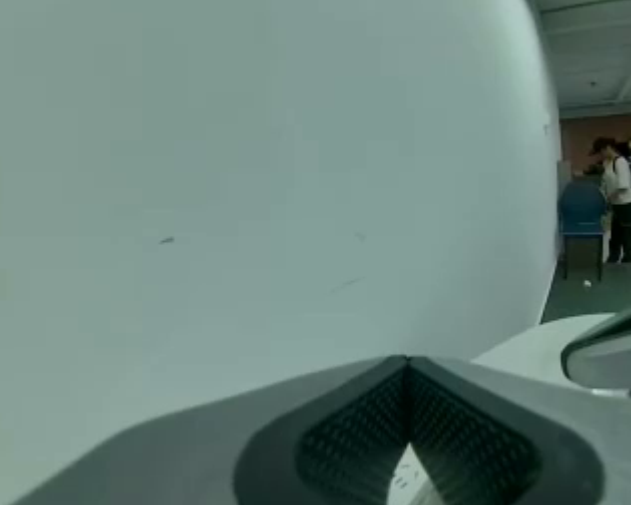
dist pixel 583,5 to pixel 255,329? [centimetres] Somewhere around 322.6 cm.
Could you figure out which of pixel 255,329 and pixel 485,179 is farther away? I'd go with pixel 485,179.
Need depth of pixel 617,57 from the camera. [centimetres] 190.9 cm from the camera.
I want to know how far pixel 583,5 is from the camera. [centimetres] Its depth is about 133.0 cm.
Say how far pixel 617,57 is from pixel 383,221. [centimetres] Somewhere around 432.1 cm.
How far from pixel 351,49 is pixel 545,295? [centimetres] The distance is about 208.7 cm.
